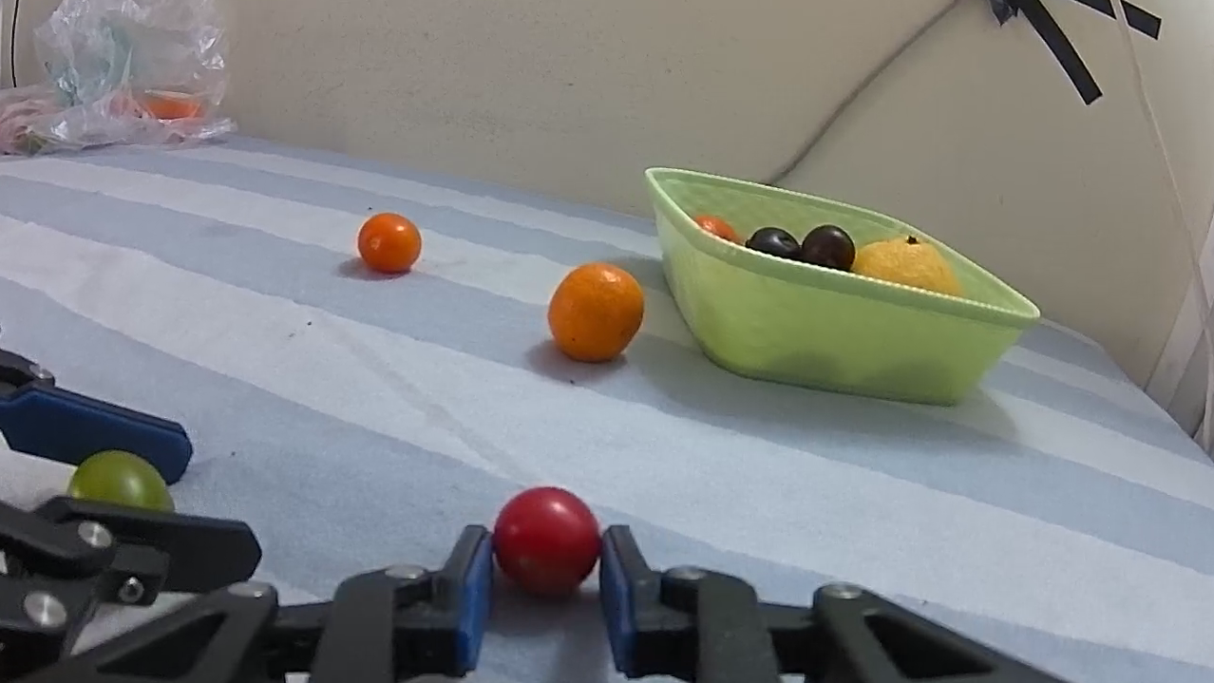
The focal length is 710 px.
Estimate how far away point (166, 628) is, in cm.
7.7
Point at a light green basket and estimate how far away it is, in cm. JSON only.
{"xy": [844, 345], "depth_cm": 25.6}
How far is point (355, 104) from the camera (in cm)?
56.5
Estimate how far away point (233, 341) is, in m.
0.244
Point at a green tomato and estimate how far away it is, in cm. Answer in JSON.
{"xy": [119, 483], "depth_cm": 13.9}
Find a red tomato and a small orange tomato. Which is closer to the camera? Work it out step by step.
Red tomato: pixel (544, 540), depth ≈ 14.4 cm
Small orange tomato: pixel (388, 242), depth ≈ 30.9 cm
Compare the depths: 14.4 < 30.9
Closer: red tomato
